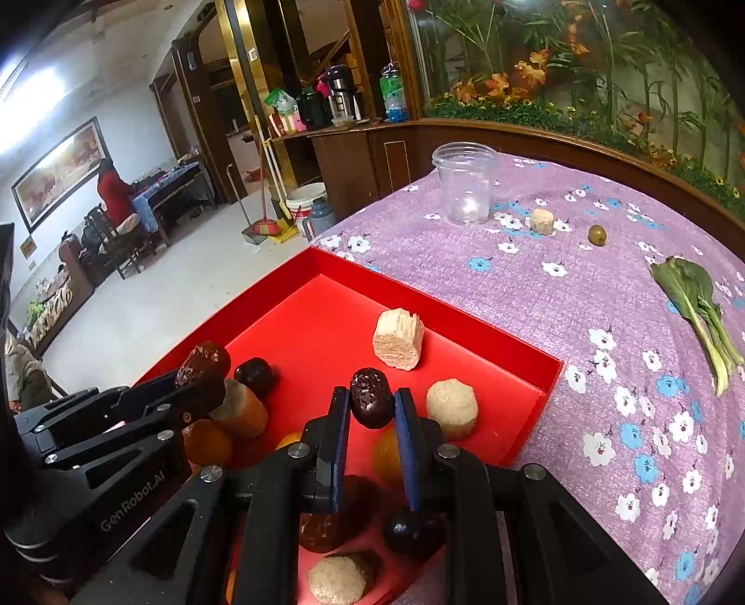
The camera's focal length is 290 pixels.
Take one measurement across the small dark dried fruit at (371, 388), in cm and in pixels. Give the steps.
Actual size ≈ 2.7 cm
Edge pixels: (370, 367), (373, 429)
Size in the image = √((373 - 370)² + (429 - 367)²) = 62 px
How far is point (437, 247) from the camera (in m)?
0.284
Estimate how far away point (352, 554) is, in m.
0.107
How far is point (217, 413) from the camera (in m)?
0.151
